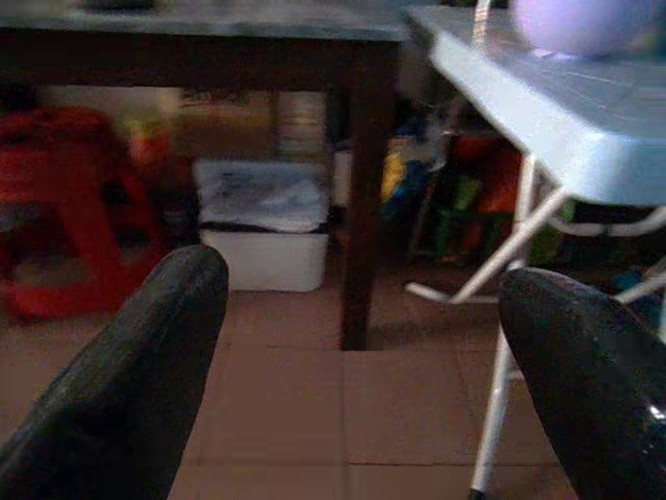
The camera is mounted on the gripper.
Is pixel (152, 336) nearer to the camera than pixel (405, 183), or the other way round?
Pixel (152, 336).
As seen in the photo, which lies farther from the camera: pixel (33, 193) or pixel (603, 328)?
Pixel (33, 193).
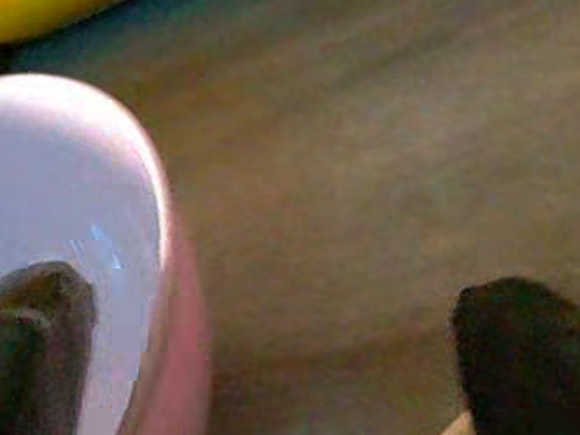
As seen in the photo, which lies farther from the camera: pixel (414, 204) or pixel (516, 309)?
Pixel (414, 204).
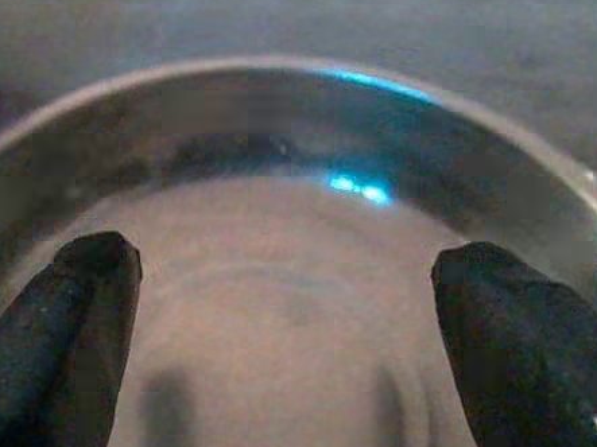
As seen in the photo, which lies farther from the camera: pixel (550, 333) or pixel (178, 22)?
Pixel (178, 22).
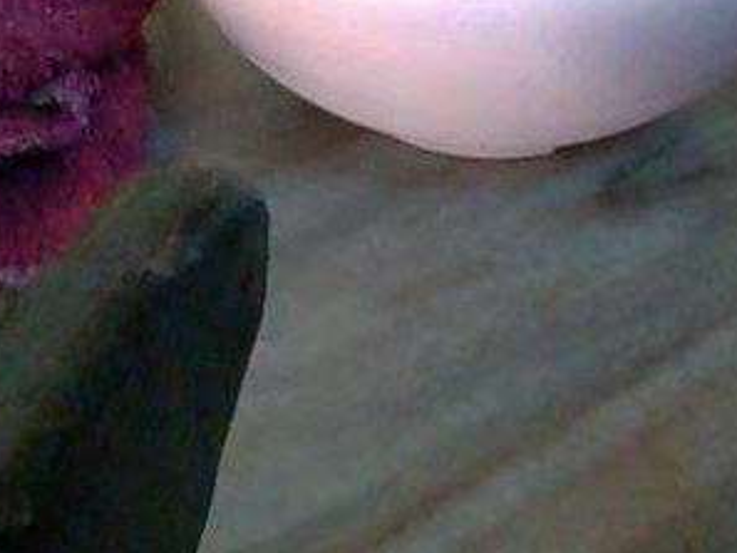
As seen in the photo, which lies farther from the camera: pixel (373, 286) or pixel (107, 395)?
Pixel (373, 286).
